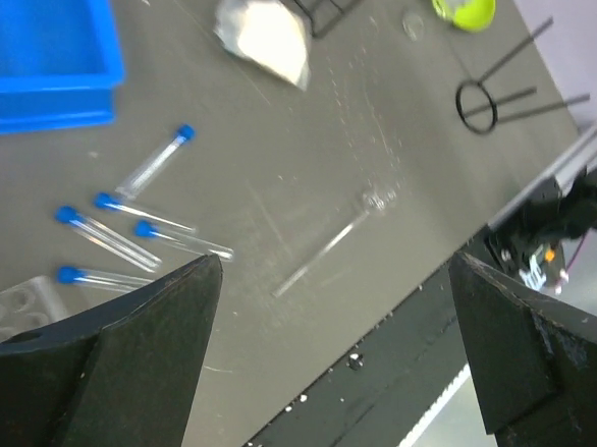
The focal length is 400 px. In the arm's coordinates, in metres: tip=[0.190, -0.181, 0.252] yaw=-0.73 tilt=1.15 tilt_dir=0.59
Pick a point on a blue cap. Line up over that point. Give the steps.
Blue cap: pixel (68, 275)
Going straight down, the gripper lands at: (209, 284)
Offset right in the picture ≈ -0.109 m
Offset up in the picture ≈ 0.005 m
Picture right, in the arm's axes = (cos(yaw), sin(yaw)) = (cos(-0.73), sin(-0.73)) = (0.745, -0.667)
Picture up, in the arm's axes = (-sin(yaw), cos(yaw)) = (0.667, 0.745)
Move = offset right * picture right + offset up * picture up = -0.109 * (0.745, -0.667) + 0.005 * (0.667, 0.745) = (-0.078, 0.076) m
Goal = tip + move = (0.190, -0.181) + (-0.078, 0.076) = (0.112, -0.105) m
Length of the move = sqrt((-0.078)^2 + 0.076^2) = 0.109 m
Lined up before the move (within 0.02 m)? 0.109 >= 0.02, so no
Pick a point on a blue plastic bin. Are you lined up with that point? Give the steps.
Blue plastic bin: pixel (64, 48)
Going straight down, the gripper lands at: (209, 284)
Offset right in the picture ≈ -0.133 m
Offset up in the picture ≈ 0.192 m
Picture right, in the arm's axes = (cos(yaw), sin(yaw)) = (cos(-0.73), sin(-0.73)) = (0.745, -0.667)
Picture up, in the arm's axes = (-sin(yaw), cos(yaw)) = (0.667, 0.745)
Move = offset right * picture right + offset up * picture up = -0.133 * (0.745, -0.667) + 0.192 * (0.667, 0.745) = (0.029, 0.232) m
Goal = tip + move = (0.190, -0.181) + (0.029, 0.232) = (0.219, 0.051) m
Length of the move = sqrt(0.029^2 + 0.232^2) = 0.234 m
Lined up (within 0.02 m)? 0.234 >= 0.02, so no
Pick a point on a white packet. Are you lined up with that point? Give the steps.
White packet: pixel (257, 29)
Going straight down, the gripper lands at: (209, 284)
Offset right in the picture ≈ 0.025 m
Offset up in the picture ≈ 0.248 m
Picture right, in the arm's axes = (cos(yaw), sin(yaw)) = (cos(-0.73), sin(-0.73)) = (0.745, -0.667)
Picture up, in the arm's axes = (-sin(yaw), cos(yaw)) = (0.667, 0.745)
Move = offset right * picture right + offset up * picture up = 0.025 * (0.745, -0.667) + 0.248 * (0.667, 0.745) = (0.184, 0.168) m
Goal = tip + move = (0.190, -0.181) + (0.184, 0.168) = (0.374, -0.013) m
Length of the move = sqrt(0.184^2 + 0.168^2) = 0.249 m
Lined up (within 0.02 m)? 0.249 >= 0.02, so no
